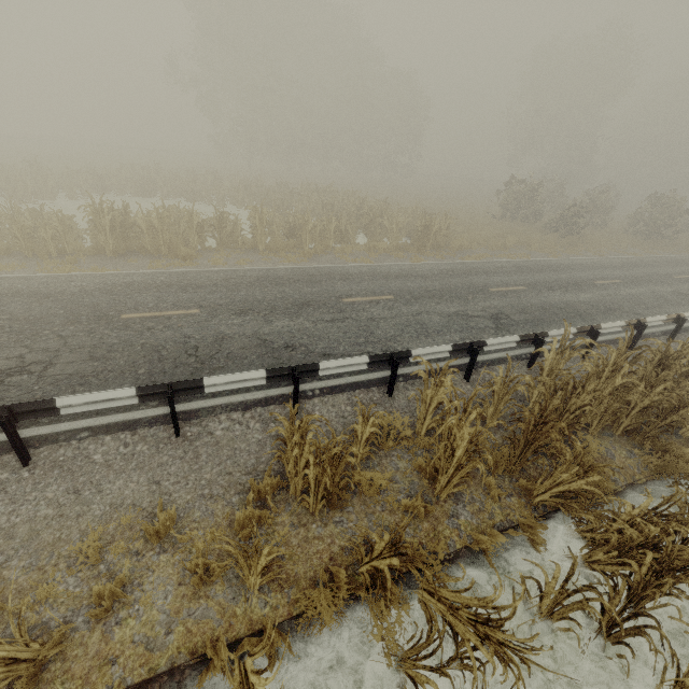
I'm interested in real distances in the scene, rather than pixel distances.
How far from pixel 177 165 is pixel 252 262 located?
31.0m

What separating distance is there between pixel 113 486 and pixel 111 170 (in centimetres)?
2734

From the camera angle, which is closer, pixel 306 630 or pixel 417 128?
pixel 306 630

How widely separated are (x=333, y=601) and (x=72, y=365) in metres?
6.36

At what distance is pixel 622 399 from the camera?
249 inches

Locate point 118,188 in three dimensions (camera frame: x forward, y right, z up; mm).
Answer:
(23062, -15099, 10414)

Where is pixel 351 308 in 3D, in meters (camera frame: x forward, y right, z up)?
(10.13, 0.21, 1.06)

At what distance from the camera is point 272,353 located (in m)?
7.77

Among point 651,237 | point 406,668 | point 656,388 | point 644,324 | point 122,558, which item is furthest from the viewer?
point 651,237

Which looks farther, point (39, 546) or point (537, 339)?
point (537, 339)

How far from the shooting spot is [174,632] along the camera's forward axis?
3619 millimetres

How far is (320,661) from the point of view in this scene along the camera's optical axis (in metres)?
3.87

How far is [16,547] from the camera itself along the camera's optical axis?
4.09 m

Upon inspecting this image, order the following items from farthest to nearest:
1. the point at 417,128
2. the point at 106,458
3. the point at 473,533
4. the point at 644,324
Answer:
the point at 417,128, the point at 644,324, the point at 106,458, the point at 473,533

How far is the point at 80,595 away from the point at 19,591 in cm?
64

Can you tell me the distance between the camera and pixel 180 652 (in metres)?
3.54

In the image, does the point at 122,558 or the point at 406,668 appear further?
the point at 122,558

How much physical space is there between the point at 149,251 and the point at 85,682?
1319cm

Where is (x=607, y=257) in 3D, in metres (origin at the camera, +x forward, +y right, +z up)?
(19.78, 15.11, 4.98)

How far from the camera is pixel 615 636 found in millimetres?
3957

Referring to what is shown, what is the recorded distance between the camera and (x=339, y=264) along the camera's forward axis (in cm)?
1445
